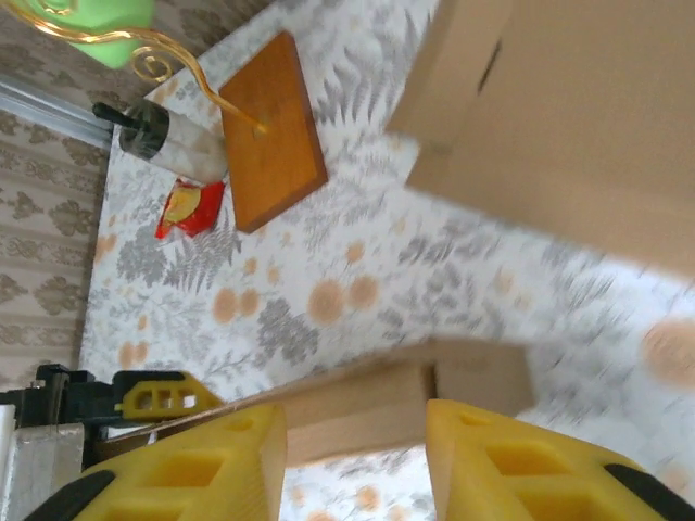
Operator: 7 cm — is the box @ (402, 403) closer than that to the camera? Reply YES or NO.
Robot: NO
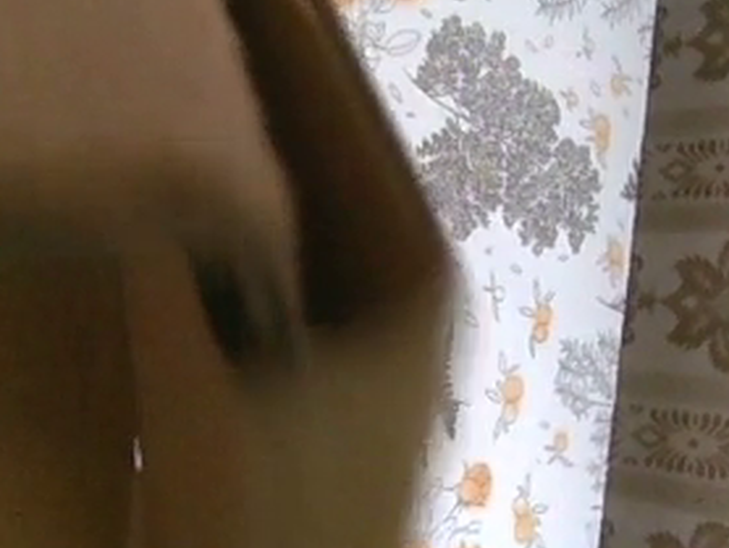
Operator: 100 cm — is pixel (470, 121) closer than that to the camera? Reply YES or NO.
Robot: YES
